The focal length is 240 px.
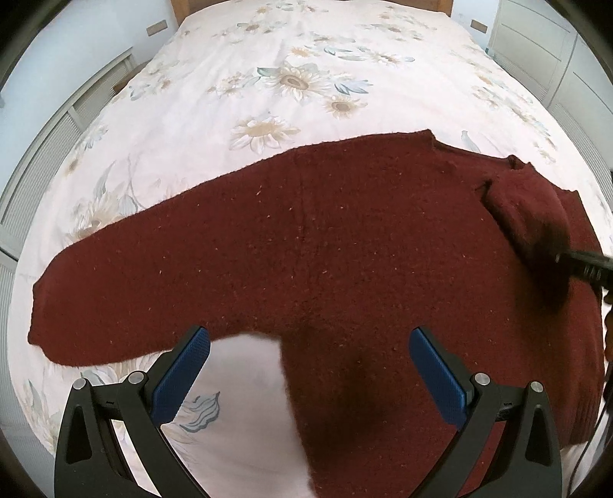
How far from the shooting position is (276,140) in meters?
0.241

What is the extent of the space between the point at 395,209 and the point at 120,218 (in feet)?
0.987

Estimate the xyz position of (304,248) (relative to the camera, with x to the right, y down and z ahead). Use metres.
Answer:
(-0.003, -0.007, 0.183)

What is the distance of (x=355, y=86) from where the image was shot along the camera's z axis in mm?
296

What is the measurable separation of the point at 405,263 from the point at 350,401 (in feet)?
0.375

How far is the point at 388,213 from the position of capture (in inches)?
7.66

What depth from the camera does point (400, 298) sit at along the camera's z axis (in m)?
0.168

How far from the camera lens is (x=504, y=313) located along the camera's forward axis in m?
0.157

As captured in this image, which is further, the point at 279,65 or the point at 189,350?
the point at 279,65

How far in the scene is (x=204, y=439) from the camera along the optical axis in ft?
0.429

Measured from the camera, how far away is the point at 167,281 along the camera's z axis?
0.175 meters

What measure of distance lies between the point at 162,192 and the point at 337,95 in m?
0.272

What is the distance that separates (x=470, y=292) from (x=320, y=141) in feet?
0.702

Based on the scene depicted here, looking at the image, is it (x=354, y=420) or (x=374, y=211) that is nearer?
(x=354, y=420)

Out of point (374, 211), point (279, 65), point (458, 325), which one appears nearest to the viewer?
point (458, 325)

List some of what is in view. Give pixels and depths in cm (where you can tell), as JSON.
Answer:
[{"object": "bedspread", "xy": [290, 77], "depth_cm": 31.6}, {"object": "headboard", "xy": [179, 5]}]

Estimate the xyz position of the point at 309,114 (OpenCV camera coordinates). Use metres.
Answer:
(0.002, -0.182, 0.262)

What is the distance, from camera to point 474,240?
0.185 metres
